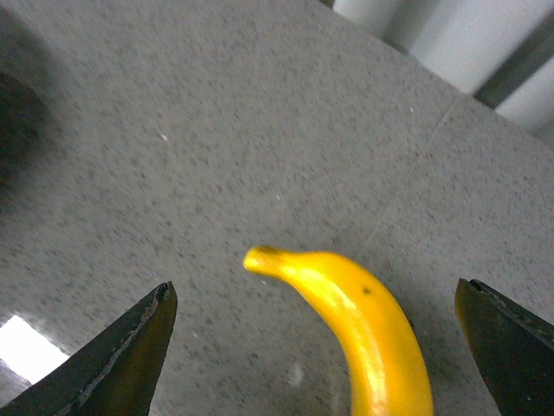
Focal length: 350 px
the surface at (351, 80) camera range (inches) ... 11.2
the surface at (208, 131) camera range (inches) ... 9.8
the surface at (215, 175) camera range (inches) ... 9.3
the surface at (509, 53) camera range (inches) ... 10.5
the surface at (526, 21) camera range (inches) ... 9.5
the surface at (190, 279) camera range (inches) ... 8.1
